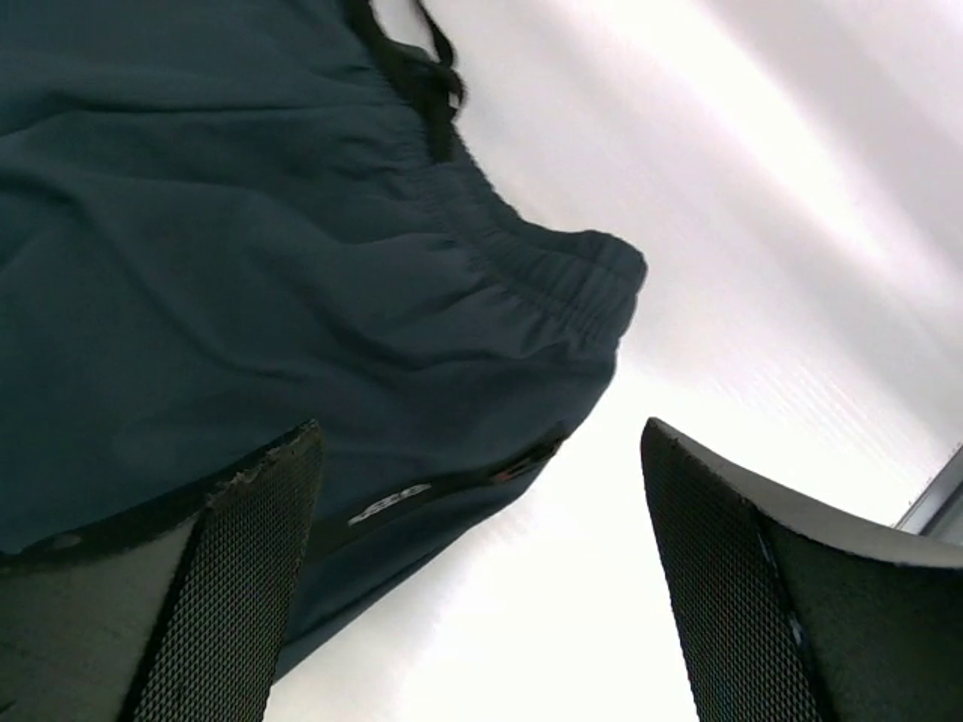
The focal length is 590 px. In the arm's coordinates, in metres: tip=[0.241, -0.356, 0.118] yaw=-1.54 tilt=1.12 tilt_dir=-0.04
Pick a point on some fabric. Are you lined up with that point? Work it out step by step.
Fabric: at (243, 251)
Spot straight below the gripper: (448, 461)
Gap right in the picture ≈ -0.085 m
Gap up in the picture ≈ 0.085 m
Picture right, in the arm's axes = (cos(yaw), sin(yaw)) = (cos(-1.54), sin(-1.54)) = (0.031, -1.000)
Picture up, in the arm's axes = (-sin(yaw), cos(yaw)) = (1.000, 0.031)
Move = gap right · picture right + gap up · picture up = -0.085 · (0.031, -1.000) + 0.085 · (1.000, 0.031) = (0.082, 0.088) m
New position = tip + move = (0.241, -0.356) + (0.082, 0.088) = (0.323, -0.268) m
Distance to move = √(0.082² + 0.088²) = 0.120 m
Lined up (within 0.02 m)? 0.120 ≥ 0.02, so no
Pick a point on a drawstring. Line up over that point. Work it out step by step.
Drawstring: at (429, 83)
Spot straight below the gripper: (448, 461)
Gap right in the picture ≈ -0.010 m
Gap up in the picture ≈ 0.176 m
Picture right, in the arm's axes = (cos(yaw), sin(yaw)) = (cos(-1.54), sin(-1.54)) = (0.031, -1.000)
Picture up, in the arm's axes = (-sin(yaw), cos(yaw)) = (1.000, 0.031)
Move = gap right · picture right + gap up · picture up = -0.010 · (0.031, -1.000) + 0.176 · (1.000, 0.031) = (0.176, 0.015) m
New position = tip + move = (0.241, -0.356) + (0.176, 0.015) = (0.417, -0.341) m
Distance to move = √(0.176² + 0.015²) = 0.177 m
Lined up before moving (within 0.02 m)? 0.177 ≥ 0.02, so no
